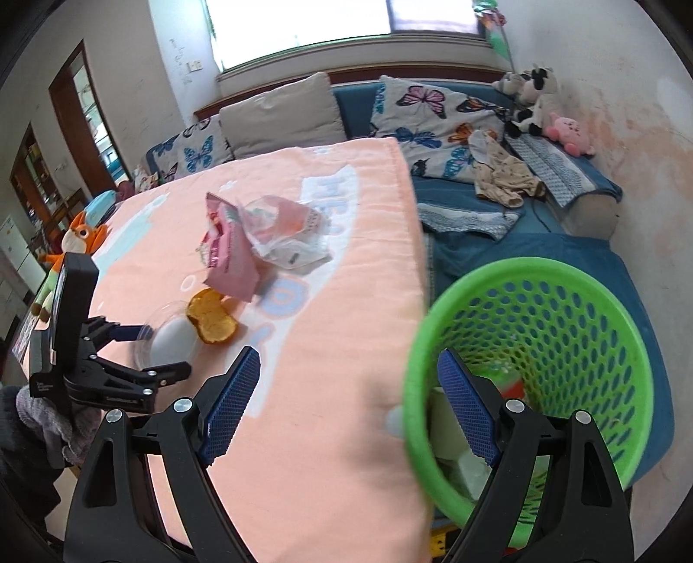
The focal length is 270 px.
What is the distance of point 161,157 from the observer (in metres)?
1.19

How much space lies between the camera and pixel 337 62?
4.578ft

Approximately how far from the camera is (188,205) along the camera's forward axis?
0.47 meters

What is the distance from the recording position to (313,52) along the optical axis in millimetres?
1349

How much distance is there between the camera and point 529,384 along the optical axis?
12.81 inches

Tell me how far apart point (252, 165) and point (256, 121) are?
2.434 ft

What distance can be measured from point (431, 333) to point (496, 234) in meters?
0.60

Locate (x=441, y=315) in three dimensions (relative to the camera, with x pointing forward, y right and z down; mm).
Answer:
(209, 76, 29)

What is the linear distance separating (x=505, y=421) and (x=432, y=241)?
691mm

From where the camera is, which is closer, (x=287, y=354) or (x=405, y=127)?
(x=287, y=354)

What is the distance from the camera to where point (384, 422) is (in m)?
0.17

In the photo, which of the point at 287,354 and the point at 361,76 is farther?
the point at 361,76

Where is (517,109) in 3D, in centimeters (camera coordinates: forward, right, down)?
(86.4, 78.4, -78.9)

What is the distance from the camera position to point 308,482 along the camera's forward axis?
144mm

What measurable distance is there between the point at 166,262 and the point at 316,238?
0.813 feet

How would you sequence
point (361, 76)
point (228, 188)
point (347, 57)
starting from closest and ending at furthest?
1. point (228, 188)
2. point (361, 76)
3. point (347, 57)

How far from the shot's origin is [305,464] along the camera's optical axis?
153mm

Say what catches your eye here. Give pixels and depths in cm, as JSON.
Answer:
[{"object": "green basket", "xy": [541, 346], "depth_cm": 28.3}, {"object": "peach cloth", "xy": [302, 411], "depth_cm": 18.2}]
